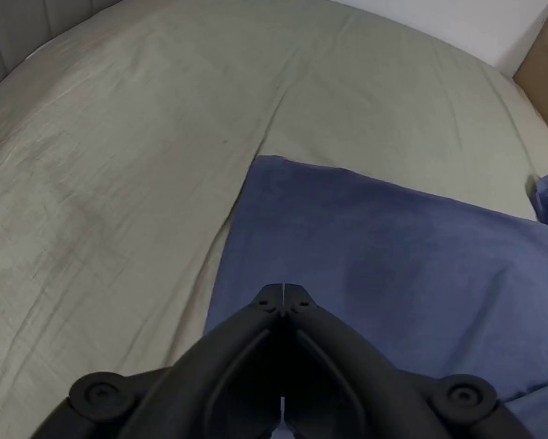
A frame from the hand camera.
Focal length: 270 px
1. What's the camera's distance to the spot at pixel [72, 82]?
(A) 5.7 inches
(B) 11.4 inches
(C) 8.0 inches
(B)
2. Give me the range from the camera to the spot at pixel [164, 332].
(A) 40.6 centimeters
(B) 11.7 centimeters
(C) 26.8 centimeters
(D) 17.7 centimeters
(D)
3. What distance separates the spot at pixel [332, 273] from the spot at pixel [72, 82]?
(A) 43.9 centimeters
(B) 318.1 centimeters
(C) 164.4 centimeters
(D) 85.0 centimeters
(A)
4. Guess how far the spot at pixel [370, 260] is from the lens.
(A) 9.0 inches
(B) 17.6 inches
(A)
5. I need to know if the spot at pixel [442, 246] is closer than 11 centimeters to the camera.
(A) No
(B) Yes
(A)
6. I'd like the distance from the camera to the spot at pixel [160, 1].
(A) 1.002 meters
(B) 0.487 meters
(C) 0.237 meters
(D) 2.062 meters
(B)
